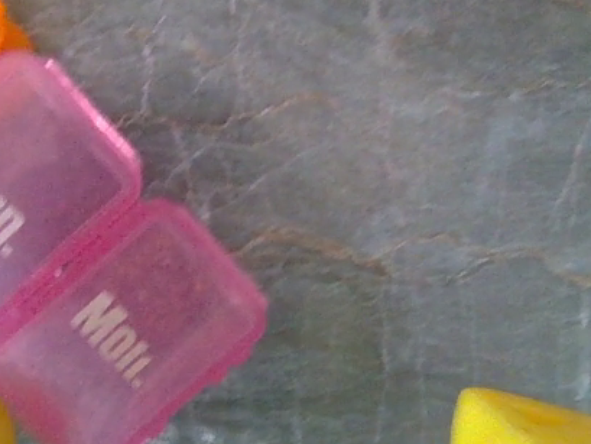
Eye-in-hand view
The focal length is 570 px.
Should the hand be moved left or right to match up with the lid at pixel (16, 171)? Left, that's it.
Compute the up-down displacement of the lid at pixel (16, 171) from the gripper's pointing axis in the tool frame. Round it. Go 4 cm up.
